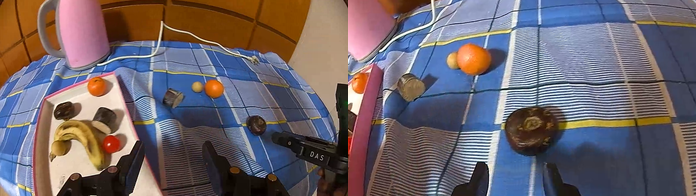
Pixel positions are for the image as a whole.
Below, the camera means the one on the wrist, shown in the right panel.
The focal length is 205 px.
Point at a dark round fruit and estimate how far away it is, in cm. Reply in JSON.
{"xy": [531, 130], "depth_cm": 16.1}
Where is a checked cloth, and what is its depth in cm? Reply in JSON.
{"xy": [586, 53], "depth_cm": 21.9}
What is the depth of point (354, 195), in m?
0.17
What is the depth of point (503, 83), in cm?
22.7
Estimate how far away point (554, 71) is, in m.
0.21
